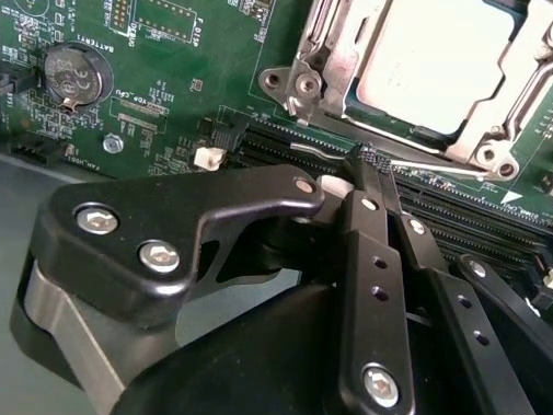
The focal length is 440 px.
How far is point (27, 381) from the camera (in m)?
0.198
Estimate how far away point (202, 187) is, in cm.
9.5
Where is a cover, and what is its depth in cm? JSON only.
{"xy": [345, 22], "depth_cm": 13.7}
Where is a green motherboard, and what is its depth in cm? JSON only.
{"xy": [191, 59], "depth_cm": 15.2}
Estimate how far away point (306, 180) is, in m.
0.120
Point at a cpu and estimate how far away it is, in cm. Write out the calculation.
Position in the image: (441, 44)
Edge pixels: (379, 34), (500, 82)
Size in pixels = sqrt((500 - 379)**2 + (82 - 34)**2) = 130 px
Physical size ~ 4.4 cm
Distance = focal length * physical size / size in pixels = 440 * 4.4 / 130 = 14.9 cm
